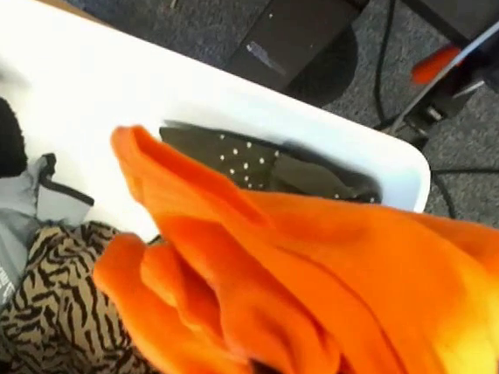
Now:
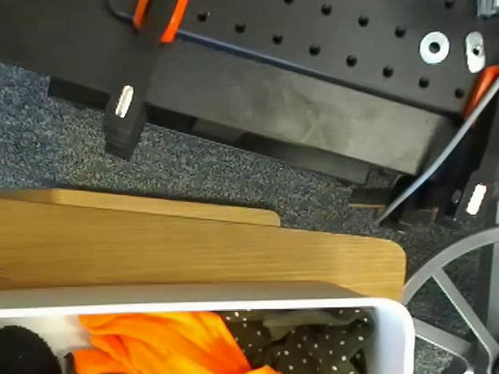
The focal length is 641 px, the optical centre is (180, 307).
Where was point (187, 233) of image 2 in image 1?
hidden
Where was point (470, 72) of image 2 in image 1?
out of view
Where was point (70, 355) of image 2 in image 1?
[44, 156]
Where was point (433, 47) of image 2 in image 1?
out of view
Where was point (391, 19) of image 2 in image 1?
out of view
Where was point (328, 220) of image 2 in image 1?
hidden
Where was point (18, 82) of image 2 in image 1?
hidden
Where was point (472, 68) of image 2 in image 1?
out of view
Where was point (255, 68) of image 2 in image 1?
out of view
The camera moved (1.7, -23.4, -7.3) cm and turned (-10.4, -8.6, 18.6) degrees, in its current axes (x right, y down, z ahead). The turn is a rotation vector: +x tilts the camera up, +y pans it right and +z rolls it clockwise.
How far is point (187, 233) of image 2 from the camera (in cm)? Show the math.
Match in image 1: hidden, so can't triangulate
Estimated depth ≈ 60.6 cm
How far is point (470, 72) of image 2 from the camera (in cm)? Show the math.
Match in image 1: out of view, so can't triangulate
Estimated depth ≈ 42.3 cm
